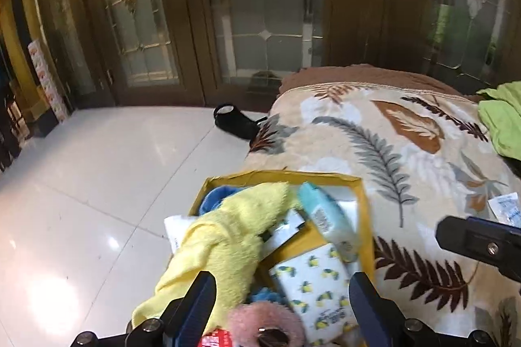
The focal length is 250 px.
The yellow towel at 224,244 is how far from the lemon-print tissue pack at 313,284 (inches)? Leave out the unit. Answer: 2.9
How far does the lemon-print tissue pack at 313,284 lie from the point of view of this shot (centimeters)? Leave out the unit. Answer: 18.1
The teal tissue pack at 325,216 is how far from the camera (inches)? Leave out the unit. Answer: 8.4
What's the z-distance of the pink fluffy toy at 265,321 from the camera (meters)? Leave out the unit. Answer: 0.157
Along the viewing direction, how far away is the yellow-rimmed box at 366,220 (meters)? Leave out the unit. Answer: 0.235
